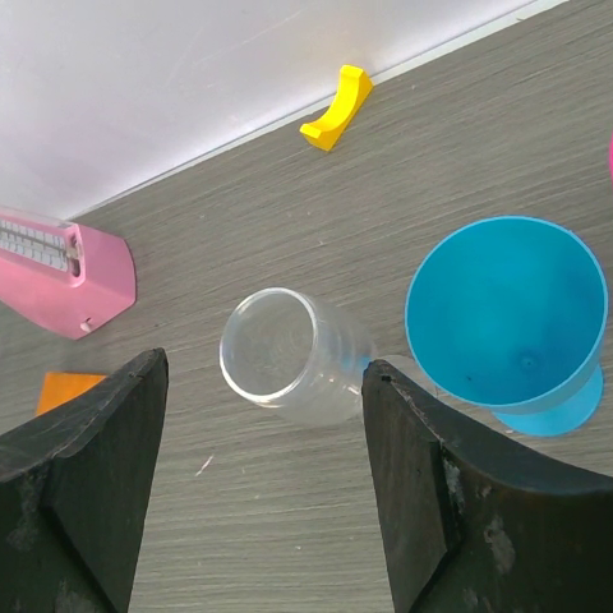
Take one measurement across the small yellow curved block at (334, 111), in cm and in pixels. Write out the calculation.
Physical size ≈ 8.0 cm
Edges: (312, 143), (363, 70)
Apparent size = √((363 − 312)² + (143 − 70)²) = 89 px
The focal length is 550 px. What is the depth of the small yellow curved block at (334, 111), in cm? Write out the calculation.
Distance from the camera = focal length × physical size ÷ apparent size = 550 × 8.0 ÷ 89 = 49.4 cm
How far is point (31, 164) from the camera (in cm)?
63.8
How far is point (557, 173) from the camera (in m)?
0.405
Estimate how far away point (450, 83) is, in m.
0.477
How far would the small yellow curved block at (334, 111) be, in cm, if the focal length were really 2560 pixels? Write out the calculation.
Distance from the camera = focal length × physical size ÷ apparent size = 2560 × 8.0 ÷ 89 = 230.1 cm
